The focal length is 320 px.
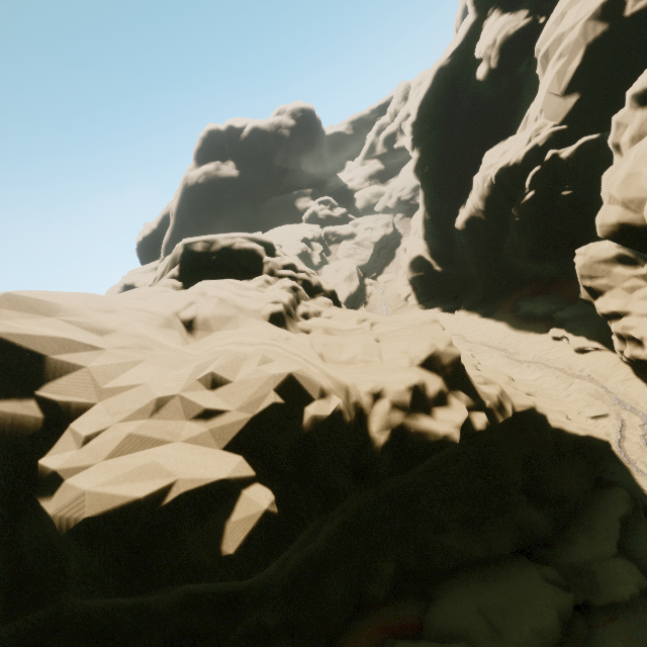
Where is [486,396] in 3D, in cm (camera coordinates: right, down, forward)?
(424, 190, 840)

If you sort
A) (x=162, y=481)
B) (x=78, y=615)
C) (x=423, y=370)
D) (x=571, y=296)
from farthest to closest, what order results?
1. (x=571, y=296)
2. (x=423, y=370)
3. (x=78, y=615)
4. (x=162, y=481)

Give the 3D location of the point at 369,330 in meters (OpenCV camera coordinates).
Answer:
(1.37, 0.20, 9.62)

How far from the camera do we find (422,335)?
29.2ft

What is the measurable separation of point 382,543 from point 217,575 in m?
6.63

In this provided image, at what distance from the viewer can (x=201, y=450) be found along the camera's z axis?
4109mm

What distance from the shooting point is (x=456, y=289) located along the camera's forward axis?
32.3m

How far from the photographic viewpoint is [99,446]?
12.6 feet

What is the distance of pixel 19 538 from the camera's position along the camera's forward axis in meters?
3.56

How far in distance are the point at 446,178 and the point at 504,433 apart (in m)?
25.8

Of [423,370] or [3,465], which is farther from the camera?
[423,370]

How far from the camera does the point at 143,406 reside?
4324mm

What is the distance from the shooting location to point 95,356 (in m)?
4.93

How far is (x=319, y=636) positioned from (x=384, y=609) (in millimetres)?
1725

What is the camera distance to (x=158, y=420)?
14.0ft

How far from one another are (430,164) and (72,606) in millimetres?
33085

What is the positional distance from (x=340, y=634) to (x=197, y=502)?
745 centimetres

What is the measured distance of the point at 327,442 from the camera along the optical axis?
5059 millimetres

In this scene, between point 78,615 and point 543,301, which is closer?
point 78,615

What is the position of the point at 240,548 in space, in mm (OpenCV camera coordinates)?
(-900, 2427, 3490)

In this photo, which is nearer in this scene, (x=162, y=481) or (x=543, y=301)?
(x=162, y=481)

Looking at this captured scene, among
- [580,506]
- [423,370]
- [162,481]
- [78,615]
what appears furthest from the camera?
[580,506]

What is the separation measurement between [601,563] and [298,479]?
9.36m
